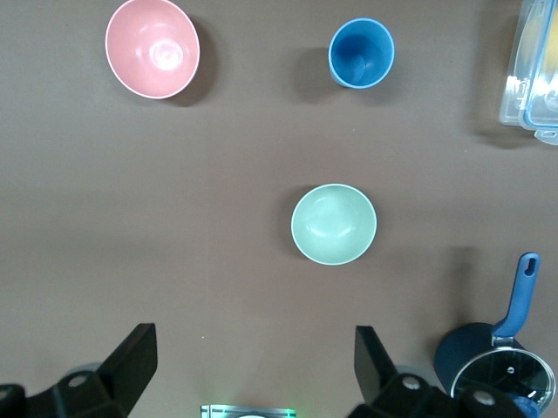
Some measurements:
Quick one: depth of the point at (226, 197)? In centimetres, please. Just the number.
58.4
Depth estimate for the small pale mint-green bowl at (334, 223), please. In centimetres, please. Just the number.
58.1
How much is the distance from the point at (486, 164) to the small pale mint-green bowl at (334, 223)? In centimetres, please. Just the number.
27.1
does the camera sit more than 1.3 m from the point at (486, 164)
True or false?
false
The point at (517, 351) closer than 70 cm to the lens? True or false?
true
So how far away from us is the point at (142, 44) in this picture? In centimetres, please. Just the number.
51.0
